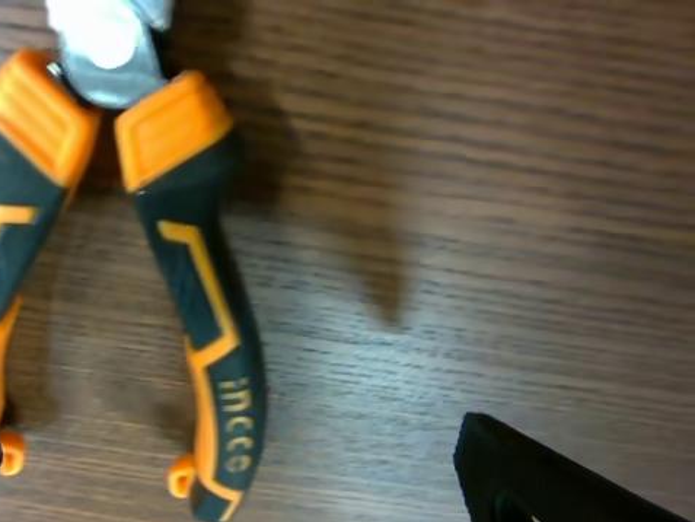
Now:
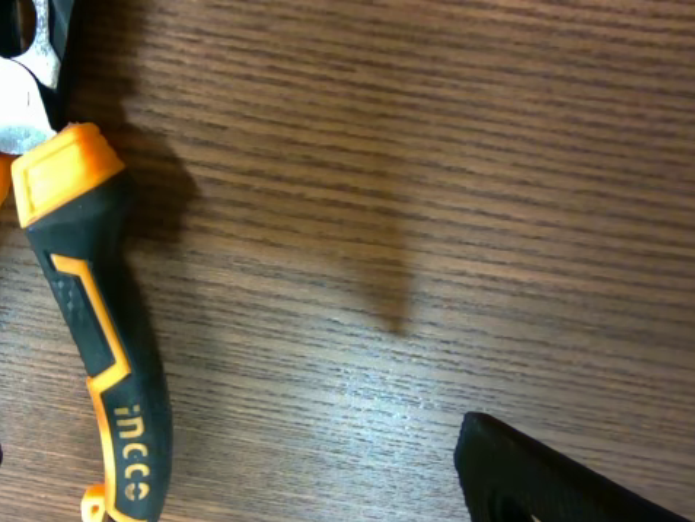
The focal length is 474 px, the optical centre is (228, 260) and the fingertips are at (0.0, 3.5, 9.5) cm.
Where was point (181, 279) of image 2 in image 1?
[276, 243]
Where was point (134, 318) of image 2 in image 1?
[238, 287]
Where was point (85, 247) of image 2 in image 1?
[198, 212]
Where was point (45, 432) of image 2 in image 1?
[125, 404]
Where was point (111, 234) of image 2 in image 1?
[219, 196]
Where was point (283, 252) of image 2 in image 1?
[386, 213]
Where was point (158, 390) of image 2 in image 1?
[258, 360]
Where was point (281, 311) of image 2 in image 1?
[381, 274]
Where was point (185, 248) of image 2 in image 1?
[283, 210]
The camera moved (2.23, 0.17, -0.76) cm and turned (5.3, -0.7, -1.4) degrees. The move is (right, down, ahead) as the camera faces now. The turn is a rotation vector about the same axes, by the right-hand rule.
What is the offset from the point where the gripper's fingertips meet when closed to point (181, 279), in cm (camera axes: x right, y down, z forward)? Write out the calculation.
In image 1: (276, 243)
Lens distortion: small
Without the rotation = (276, 243) rotated by (-5.3, 0.7, 1.4) degrees = (282, 288)
Disparity in x = 282 - 181 = 101 px
Pixels from centre = 282 - 228 = 54 px
Depth = (focal length · move right - pixels from centre · move ahead) / disparity = (474 · 2.23 - 54 · (-0.76)) / 101 = (1057.02 - (-41.04)) / 101 = 1098.06 / 101 = 10.9 cm
Right of the camera = (x - centre x) · depth / focal length = (181 - 228) · 10.9 / 474 = -1.1 cm
Down from the camera = (y - centre y) · depth / focal length = (279 - 260) · 10.9 / 474 = 0.4 cm
Offset = (right, down, depth) - fingertips = (-1.1, 0.4, 10.9) - (0.0, 3.5, 9.5) = (-1.1, -3.1, 1.4) cm
Between the fingers? no
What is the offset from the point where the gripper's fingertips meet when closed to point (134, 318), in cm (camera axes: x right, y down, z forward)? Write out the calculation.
In image 1: (238, 287)
Lens distortion: small
Without the rotation = (238, 287) rotated by (-5.3, 0.7, 1.4) degrees = (243, 332)
Disparity in x = 243 - 134 = 109 px
Pixels from centre = 243 - 228 = 15 px
Depth = (focal length · move right - pixels from centre · move ahead) / disparity = (474 · 2.23 - 15 · (-0.76)) / 109 = (1057.02 - (-11.4)) / 109 = 1068.42 / 109 = 9.8 cm
Right of the camera = (x - centre x) · depth / focal length = (134 - 228) · 9.8 / 474 = -1.9 cm
Down from the camera = (y - centre y) · depth / focal length = (318 - 260) · 9.8 / 474 = 1.2 cm
Offset = (right, down, depth) - fingertips = (-1.9, 1.2, 9.8) - (0.0, 3.5, 9.5) = (-1.9, -2.3, 0.3) cm
Between the fingers? no
